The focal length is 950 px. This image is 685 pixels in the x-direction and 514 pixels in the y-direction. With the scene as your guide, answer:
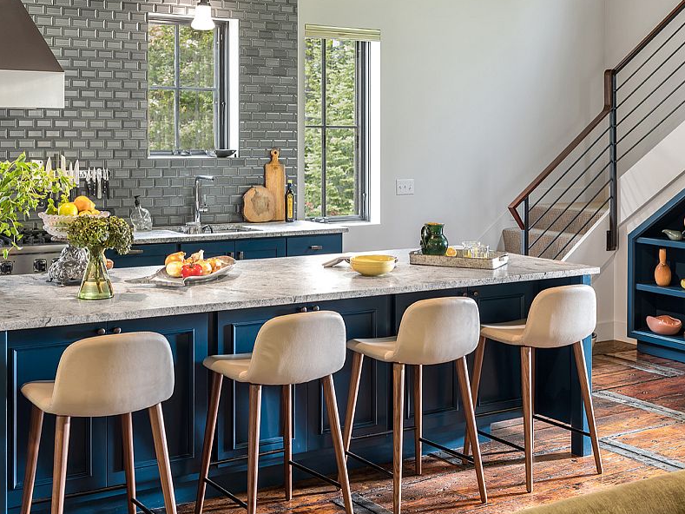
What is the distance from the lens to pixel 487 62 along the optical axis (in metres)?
7.82

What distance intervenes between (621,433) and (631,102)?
4.09 meters

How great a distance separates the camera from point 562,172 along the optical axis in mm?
8264

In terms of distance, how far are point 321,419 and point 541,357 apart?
4.39 ft

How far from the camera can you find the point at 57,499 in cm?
319

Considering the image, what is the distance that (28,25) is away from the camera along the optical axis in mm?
5727

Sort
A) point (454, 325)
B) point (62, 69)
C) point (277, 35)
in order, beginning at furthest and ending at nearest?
point (277, 35) > point (62, 69) > point (454, 325)

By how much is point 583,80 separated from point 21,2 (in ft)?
15.9

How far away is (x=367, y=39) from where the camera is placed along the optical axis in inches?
284

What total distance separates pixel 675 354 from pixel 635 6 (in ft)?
10.3

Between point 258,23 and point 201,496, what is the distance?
13.0ft

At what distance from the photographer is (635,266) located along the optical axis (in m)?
7.12

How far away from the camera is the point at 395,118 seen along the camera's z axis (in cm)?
741

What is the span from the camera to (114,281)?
4.09 meters

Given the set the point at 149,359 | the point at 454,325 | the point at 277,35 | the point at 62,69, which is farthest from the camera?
the point at 277,35

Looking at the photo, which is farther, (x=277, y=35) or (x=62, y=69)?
(x=277, y=35)

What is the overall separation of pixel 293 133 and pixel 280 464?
3465mm

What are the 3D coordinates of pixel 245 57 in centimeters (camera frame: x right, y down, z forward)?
(-70, -143, 678)

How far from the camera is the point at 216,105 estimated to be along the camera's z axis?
6955mm

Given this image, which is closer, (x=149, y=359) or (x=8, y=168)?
(x=149, y=359)

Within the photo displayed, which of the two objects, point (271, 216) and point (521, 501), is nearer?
point (521, 501)

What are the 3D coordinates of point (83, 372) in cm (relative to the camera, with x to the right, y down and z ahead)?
(-84, 37, 309)

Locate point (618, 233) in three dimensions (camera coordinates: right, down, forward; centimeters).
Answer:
(210, -18, 727)
